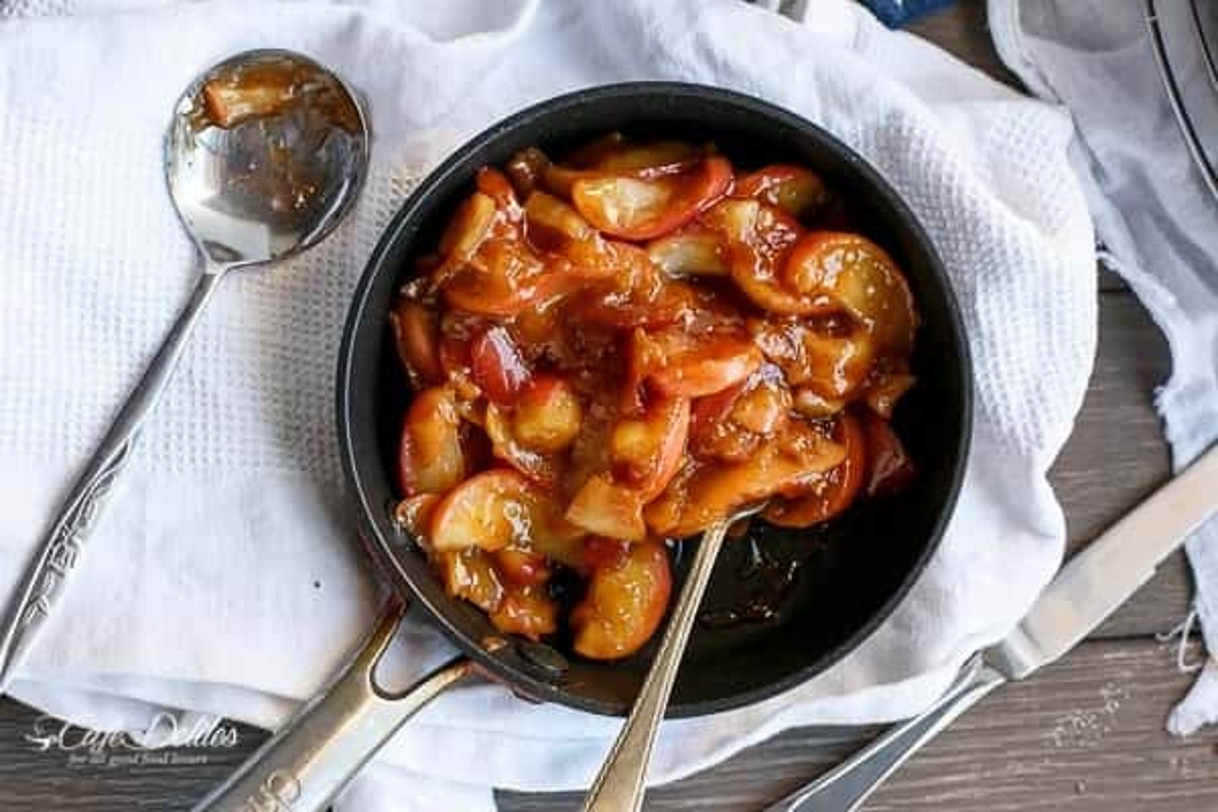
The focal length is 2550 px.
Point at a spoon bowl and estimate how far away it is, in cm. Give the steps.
Position in the image: (264, 157)
Edge pixels: (210, 260), (313, 61)
Apparent size = √((313 - 210)² + (260 - 61)²) = 224 px
True size ≈ 7.3 cm
Distance = focal length × true size / apparent size = 2550 × 7.3 / 224 = 83.1 cm
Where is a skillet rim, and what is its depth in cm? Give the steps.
Position in the image: (372, 319)
Edge pixels: (378, 563), (914, 216)
Apparent size = √((914 - 378)² + (563 - 216)²) = 639 px
True size ≈ 19.6 cm
Distance = focal length × true size / apparent size = 2550 × 19.6 / 639 = 78.2 cm
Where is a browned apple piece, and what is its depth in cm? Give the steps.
Position in the image: (492, 512)
Edge pixels: (431, 526), (553, 502)
Apparent size = √((553 - 431)² + (526 - 502)²) = 124 px
True size ≈ 3.8 cm
Distance = focal length × true size / apparent size = 2550 × 3.8 / 124 = 78.1 cm
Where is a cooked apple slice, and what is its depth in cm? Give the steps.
Position in the image: (741, 482)
Edge pixels: (648, 522), (839, 443)
Apparent size = √((839 - 648)² + (522 - 443)²) = 207 px
True size ≈ 6.4 cm
Distance = focal length × true size / apparent size = 2550 × 6.4 / 207 = 78.8 cm
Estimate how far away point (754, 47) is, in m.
0.837
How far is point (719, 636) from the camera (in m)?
0.827
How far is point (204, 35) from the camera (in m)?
0.837
